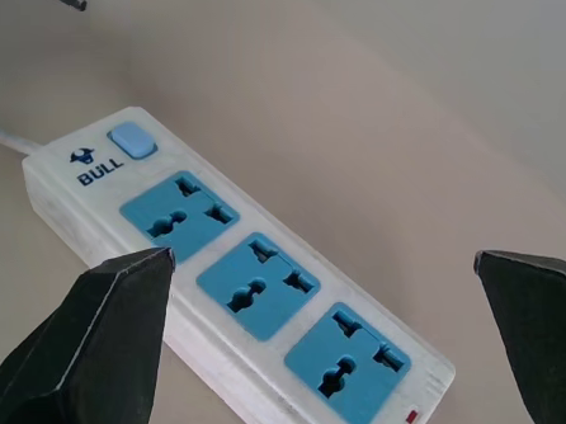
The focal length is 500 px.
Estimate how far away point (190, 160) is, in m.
0.219
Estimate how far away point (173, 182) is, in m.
0.209
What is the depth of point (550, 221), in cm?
30.2
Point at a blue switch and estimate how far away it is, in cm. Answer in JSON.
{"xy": [128, 136], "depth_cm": 21.6}
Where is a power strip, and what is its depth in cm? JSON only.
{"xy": [316, 366], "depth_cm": 17.4}
